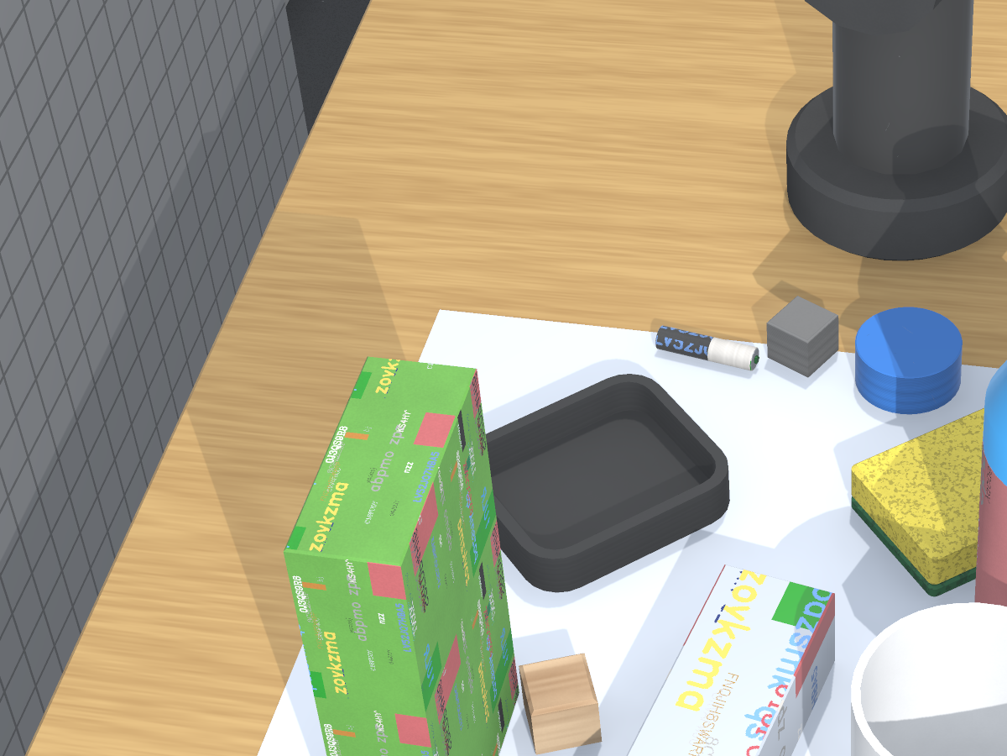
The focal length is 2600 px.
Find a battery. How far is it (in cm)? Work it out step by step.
Pixel: (707, 348)
Endpoints: (656, 336), (759, 360)
Size in the image = √((759 − 656)² + (360 − 336)²) = 106 px
Real size ≈ 4.6 cm
Depth = focal length × real size ÷ size in the image = 2600 × 4.6 ÷ 106 = 112.8 cm
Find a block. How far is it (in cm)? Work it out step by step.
Pixel: (802, 336)
Endpoints: (770, 320), (835, 352)
Size in the image = √((835 − 770)² + (352 − 320)²) = 72 px
Real size ≈ 3.3 cm
Depth = focal length × real size ÷ size in the image = 2600 × 3.3 ÷ 72 = 119.2 cm
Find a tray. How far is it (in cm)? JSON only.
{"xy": [602, 481], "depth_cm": 106.6}
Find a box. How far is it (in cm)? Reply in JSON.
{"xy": [405, 572], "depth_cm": 81.8}
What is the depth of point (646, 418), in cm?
109.1
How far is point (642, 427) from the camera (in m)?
1.087
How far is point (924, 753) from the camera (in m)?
0.924
